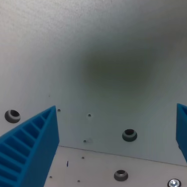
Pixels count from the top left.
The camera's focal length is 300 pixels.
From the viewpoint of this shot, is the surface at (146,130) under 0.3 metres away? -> Nope.
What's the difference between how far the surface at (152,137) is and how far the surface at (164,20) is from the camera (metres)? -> The additional distance from the camera to the surface at (152,137), beyond the surface at (164,20), is 0.060 metres.
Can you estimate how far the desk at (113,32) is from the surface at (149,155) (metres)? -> Going straight from the surface at (149,155) to the desk at (113,32) covers 0.160 metres.
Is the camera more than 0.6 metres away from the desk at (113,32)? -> Nope.
